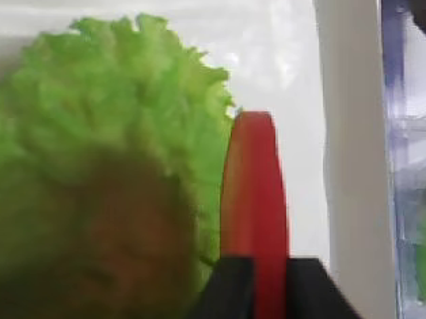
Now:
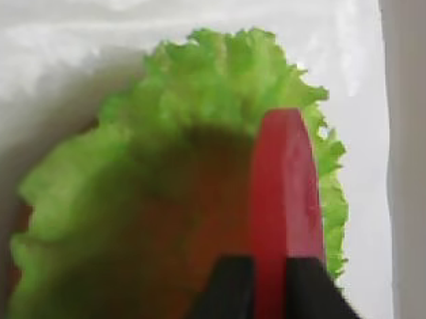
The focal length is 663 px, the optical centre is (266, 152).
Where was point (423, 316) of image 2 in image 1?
[359, 302]
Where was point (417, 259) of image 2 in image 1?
[353, 247]
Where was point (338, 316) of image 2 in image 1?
on the gripper
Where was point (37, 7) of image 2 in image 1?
out of view
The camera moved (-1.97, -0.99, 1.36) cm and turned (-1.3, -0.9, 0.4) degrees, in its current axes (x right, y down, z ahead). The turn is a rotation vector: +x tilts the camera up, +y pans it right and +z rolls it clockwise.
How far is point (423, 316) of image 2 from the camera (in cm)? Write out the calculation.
Same point in image 1: (359, 302)
Lens distortion: small
With the camera's turn undone = (359, 302) rotated by (1.3, 0.9, -0.4) degrees = (370, 286)
Shift in x = 370 - 423 = -53 px
Pixels from centre = 370 - 266 = 104 px
Depth = (focal length * move right - pixels from centre * move ahead) / shift = (663 * (-1.97) - 104 * 1.36) / (-53) = (-1306.11 - 141.44) / (-53) = -1447.55 / (-53) = 27.3 cm
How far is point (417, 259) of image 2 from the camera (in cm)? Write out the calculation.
Same point in image 1: (353, 247)
Lens distortion: small
With the camera's turn undone = (353, 247) rotated by (1.3, 0.9, -0.4) degrees = (364, 231)
Shift in x = 364 - 417 = -53 px
Pixels from centre = 364 - 266 = 98 px
Depth = (focal length * move right - pixels from centre * move ahead) / shift = (663 * (-1.97) - 98 * 1.36) / (-53) = (-1306.11 - 133.28) / (-53) = -1439.39 / (-53) = 27.2 cm
